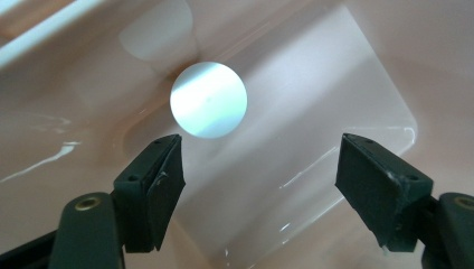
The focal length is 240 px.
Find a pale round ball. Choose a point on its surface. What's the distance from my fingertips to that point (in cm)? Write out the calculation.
Where the fingertips would meet: pixel (259, 148), depth: about 11.2 cm
Pale round ball: pixel (209, 109), depth: about 12.8 cm
Forward = object depth - fingertip depth = 12.8 - 11.2 = 1.6 cm
Right of the fingertips: about -2.5 cm
Down from the fingertips: about -2.0 cm
Straight-line distance = sqrt(forward^2 + right^2 + down^2) = sqrt(1.6^2 + (-2.5)^2 + (-2.0)^2) = 3.6 cm
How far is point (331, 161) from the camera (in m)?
0.195
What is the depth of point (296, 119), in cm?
18.9
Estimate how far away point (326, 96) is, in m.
0.191
